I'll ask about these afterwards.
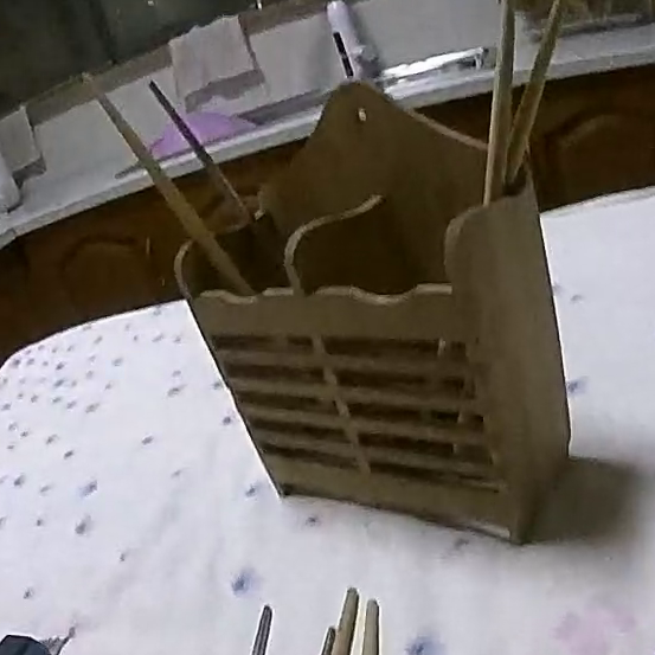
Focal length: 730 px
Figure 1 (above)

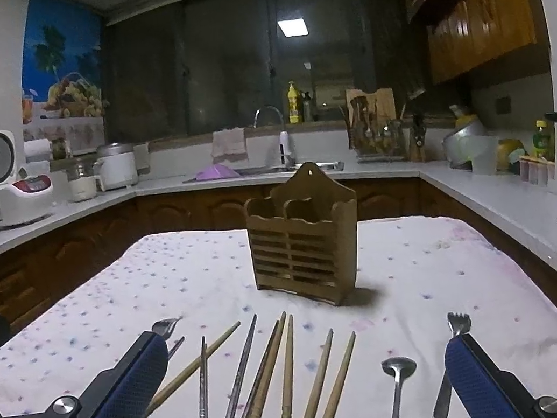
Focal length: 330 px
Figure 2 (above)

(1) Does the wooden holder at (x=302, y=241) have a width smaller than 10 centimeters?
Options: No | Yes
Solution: No
